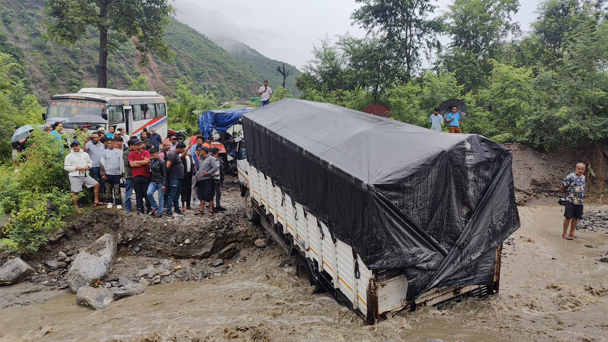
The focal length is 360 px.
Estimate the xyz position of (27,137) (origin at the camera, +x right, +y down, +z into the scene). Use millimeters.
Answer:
(-7221, -887, 9445)

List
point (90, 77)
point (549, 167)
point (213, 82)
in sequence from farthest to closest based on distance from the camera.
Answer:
1. point (213, 82)
2. point (90, 77)
3. point (549, 167)

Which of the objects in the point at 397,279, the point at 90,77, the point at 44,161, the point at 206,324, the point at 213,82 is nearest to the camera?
the point at 397,279

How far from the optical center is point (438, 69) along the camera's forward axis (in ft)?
56.2

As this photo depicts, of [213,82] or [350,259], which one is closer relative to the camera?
[350,259]

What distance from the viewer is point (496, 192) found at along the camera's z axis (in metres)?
4.27

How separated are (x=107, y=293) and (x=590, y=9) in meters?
20.9

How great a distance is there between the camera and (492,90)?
13.6 m

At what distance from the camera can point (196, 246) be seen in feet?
24.5

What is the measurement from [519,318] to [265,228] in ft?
15.4

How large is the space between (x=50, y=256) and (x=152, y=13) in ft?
48.6

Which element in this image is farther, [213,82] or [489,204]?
[213,82]

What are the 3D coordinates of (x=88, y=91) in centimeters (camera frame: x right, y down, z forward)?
(-834, -308, 1398)

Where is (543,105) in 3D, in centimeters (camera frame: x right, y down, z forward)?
(769, -210, 1161)

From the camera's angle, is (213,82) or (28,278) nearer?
(28,278)

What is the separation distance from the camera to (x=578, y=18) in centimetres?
1612

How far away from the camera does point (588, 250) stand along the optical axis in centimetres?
673

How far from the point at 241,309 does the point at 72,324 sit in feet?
7.69

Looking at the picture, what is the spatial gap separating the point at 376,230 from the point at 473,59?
623 inches

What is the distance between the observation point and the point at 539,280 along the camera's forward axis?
563 cm

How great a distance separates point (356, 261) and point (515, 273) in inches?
137

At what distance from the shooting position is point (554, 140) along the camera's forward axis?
11039 millimetres

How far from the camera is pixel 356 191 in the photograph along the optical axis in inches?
155
